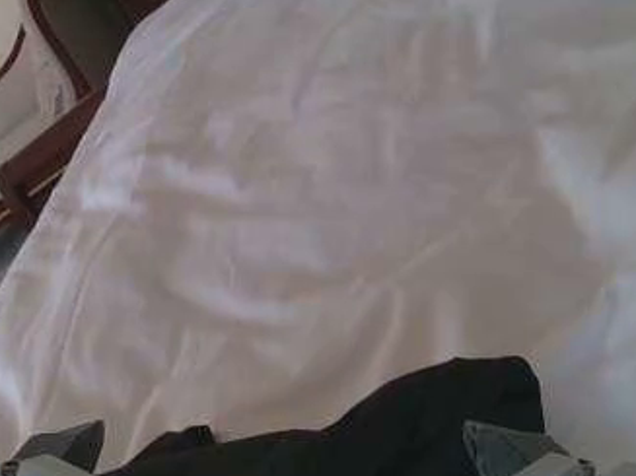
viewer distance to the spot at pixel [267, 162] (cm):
64
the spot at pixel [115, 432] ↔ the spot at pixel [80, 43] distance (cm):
285
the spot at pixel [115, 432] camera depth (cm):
48
